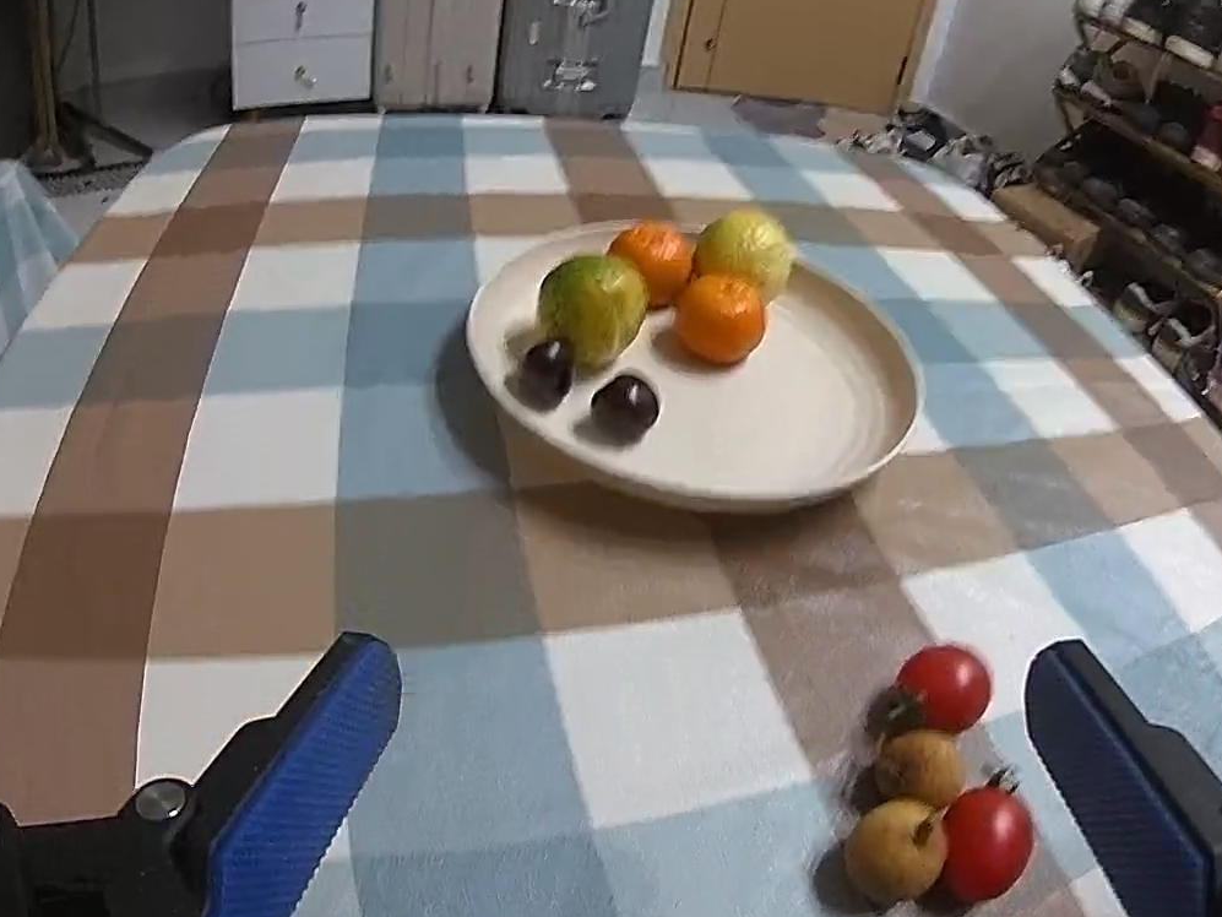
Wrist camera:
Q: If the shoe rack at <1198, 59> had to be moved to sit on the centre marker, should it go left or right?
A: left
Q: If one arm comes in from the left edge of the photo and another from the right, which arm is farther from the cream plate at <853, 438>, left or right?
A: left
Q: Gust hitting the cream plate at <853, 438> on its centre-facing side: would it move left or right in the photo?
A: right
